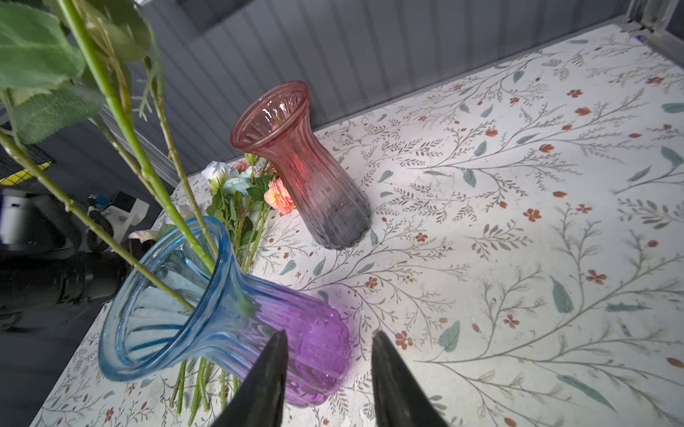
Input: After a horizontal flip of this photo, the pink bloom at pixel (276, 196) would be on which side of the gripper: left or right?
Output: right
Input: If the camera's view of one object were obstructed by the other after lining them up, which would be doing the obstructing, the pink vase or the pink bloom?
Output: the pink vase
